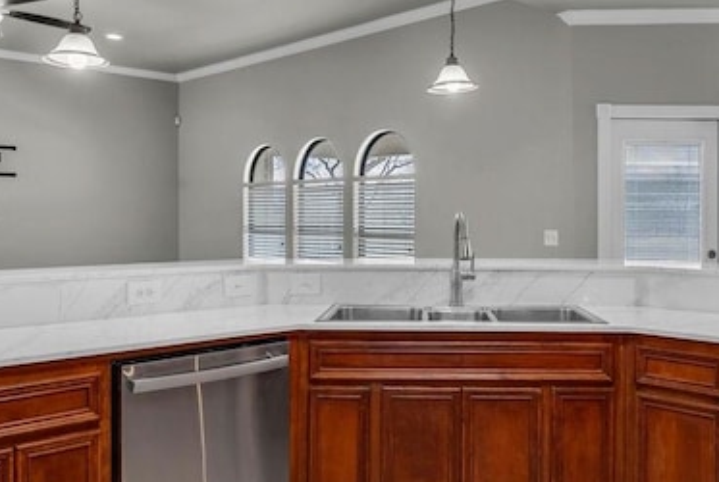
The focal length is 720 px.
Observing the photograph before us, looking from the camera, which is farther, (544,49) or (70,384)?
(544,49)

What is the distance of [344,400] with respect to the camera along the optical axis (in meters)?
2.63

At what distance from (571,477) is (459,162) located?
3207mm

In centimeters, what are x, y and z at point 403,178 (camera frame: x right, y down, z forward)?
(38, -53, 600)

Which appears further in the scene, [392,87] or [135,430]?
[392,87]

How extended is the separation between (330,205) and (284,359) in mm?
4286

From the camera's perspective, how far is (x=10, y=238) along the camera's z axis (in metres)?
7.54

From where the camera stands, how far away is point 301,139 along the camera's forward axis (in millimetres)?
6830

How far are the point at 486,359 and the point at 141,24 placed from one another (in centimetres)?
488

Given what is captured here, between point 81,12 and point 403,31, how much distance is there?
2.54m

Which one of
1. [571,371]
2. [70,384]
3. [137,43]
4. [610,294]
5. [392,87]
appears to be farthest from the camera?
[137,43]

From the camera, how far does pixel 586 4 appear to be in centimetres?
458

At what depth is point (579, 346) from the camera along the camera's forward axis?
2543 millimetres

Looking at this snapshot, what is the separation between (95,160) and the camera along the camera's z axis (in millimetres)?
8005

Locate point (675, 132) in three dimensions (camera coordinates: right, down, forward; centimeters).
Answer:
(216, -74, 473)

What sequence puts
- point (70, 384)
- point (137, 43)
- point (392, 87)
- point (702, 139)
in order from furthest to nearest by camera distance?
point (137, 43)
point (392, 87)
point (702, 139)
point (70, 384)

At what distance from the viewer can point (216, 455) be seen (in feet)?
8.05

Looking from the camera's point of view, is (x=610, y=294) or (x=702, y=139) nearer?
(x=610, y=294)

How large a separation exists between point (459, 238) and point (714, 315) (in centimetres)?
108

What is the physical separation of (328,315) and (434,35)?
3333mm

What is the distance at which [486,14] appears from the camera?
5.15 metres

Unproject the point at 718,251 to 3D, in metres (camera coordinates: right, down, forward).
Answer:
(2.43, 0.07, 4.67)

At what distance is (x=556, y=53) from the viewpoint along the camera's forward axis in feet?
15.8
